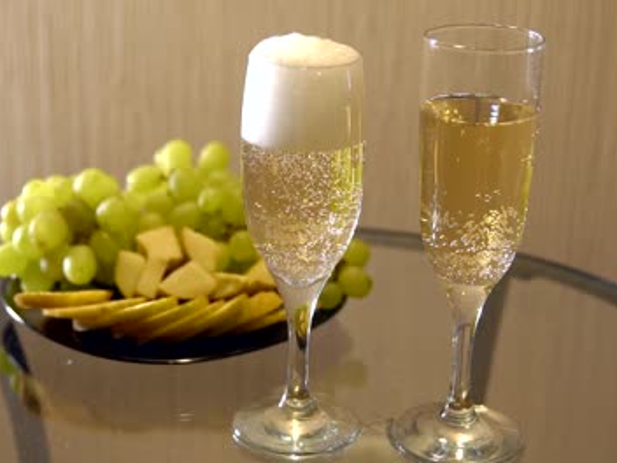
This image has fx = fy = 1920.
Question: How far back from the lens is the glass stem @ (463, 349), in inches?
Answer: 38.9in

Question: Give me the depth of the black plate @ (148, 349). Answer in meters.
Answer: 1.043m

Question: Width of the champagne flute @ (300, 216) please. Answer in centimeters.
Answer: 5.3cm

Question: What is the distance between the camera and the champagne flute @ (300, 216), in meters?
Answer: 0.938m

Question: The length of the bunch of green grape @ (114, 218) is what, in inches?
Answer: 8.5in

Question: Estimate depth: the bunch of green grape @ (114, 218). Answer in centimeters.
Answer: 111.7cm

